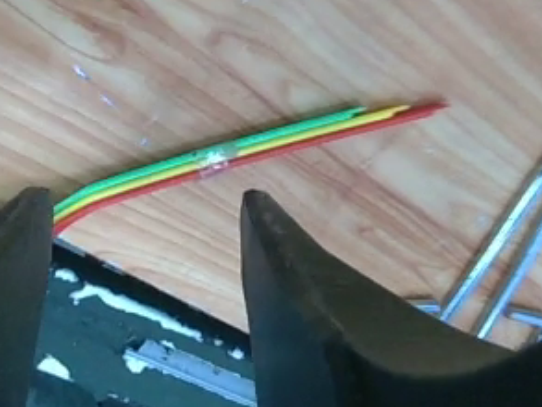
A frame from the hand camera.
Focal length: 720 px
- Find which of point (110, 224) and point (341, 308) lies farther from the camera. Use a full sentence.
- Checking point (110, 224) against point (341, 308), the farther from the camera turns out to be point (110, 224).
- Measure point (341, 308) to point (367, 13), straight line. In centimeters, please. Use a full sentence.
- Taking depth into account, point (341, 308) and point (367, 13) are 11.1 centimeters apart.
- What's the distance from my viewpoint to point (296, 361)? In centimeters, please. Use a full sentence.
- The distance from the camera to point (296, 361) is 9.3 centimeters.
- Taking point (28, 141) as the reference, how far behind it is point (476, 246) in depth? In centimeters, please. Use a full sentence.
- Point (476, 246) is more remote from the camera than point (28, 141) by 7.0 centimeters.
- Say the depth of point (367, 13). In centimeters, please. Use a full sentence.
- In camera coordinates, point (367, 13) has a depth of 18.2 centimeters.
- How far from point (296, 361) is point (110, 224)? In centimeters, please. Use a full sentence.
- Point (296, 361) lies at a distance from point (110, 224) of about 12.2 centimeters.
